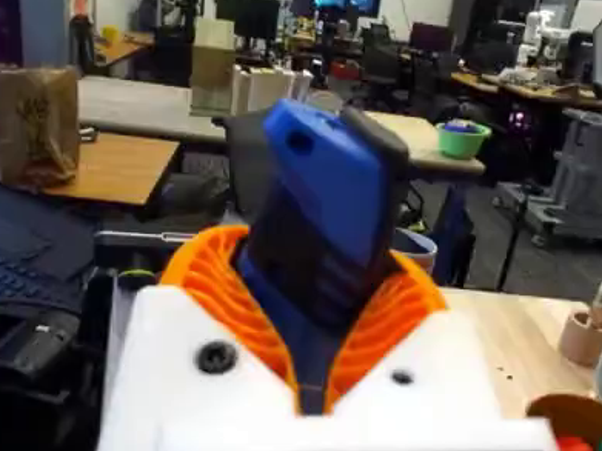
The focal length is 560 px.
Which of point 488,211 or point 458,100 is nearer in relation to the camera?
point 488,211

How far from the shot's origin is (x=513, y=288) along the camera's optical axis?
3.182 m

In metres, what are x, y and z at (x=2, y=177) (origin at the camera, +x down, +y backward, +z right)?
(-0.113, -1.325, -0.703)

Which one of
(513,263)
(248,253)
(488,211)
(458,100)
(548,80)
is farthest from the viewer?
(458,100)

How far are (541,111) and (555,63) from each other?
757 mm

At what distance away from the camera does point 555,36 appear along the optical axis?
17.052 feet

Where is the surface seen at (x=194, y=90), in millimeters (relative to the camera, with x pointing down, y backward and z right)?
(-603, -2483, -472)

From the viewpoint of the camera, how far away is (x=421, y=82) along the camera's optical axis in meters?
5.882

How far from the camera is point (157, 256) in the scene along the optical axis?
29.1cm

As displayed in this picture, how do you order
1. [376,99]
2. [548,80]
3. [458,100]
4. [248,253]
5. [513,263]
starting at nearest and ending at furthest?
1. [248,253]
2. [513,263]
3. [548,80]
4. [458,100]
5. [376,99]

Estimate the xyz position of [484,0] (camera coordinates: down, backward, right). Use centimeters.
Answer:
(-255.3, -628.5, 207.5)

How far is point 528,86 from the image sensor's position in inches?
188.67

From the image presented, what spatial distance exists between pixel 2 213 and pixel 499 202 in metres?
4.218

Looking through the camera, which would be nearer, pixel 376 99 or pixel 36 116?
pixel 36 116

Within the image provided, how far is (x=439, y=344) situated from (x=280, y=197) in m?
0.061

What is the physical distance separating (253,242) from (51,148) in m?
1.327

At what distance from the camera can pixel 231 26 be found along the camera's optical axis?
2539 millimetres

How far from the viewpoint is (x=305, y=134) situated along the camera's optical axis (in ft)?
0.529

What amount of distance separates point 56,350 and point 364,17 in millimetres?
6676

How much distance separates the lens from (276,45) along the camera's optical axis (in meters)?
5.535

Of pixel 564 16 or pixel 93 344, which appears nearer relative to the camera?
pixel 93 344

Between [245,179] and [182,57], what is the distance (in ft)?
12.537

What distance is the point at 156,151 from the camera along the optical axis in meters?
1.800
